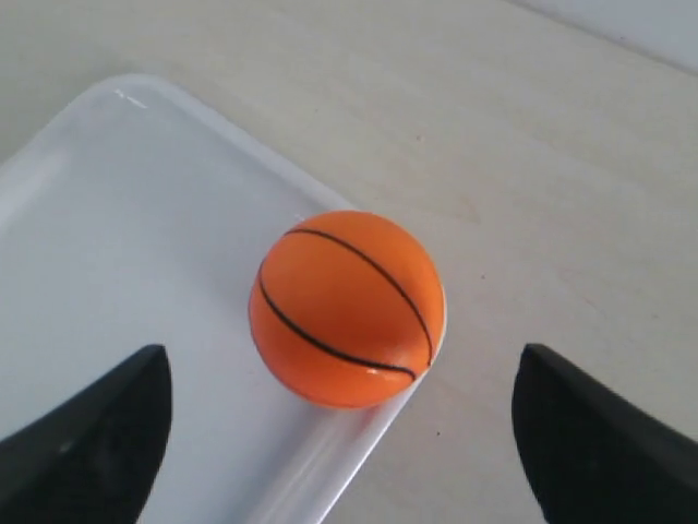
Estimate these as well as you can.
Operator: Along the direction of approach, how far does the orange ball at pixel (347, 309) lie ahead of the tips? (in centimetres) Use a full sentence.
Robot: The remaining forward travel before the fingers are even with the orange ball at pixel (347, 309) is 2.6 centimetres.
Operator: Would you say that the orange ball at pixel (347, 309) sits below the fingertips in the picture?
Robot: No.
